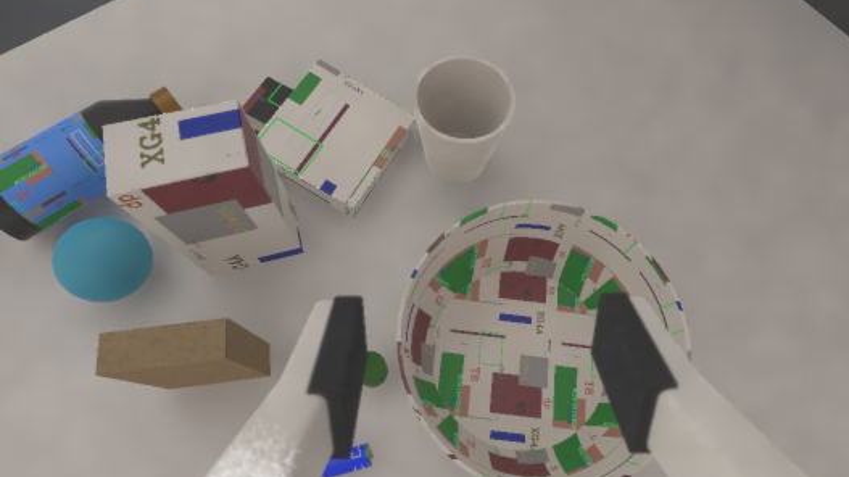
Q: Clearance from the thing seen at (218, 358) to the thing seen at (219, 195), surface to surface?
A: 5.4 centimetres
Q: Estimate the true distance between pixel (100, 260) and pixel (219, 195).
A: 11.2 centimetres
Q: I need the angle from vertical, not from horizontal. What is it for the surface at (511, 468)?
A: 17°
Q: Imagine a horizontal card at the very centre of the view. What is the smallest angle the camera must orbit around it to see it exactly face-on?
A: 20°
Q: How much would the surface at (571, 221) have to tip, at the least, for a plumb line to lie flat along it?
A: 4°
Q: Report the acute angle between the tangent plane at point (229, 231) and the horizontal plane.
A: 90°
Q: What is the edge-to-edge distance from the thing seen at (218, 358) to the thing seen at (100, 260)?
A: 4.5 centimetres
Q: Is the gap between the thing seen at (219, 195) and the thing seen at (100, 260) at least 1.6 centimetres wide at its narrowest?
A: yes
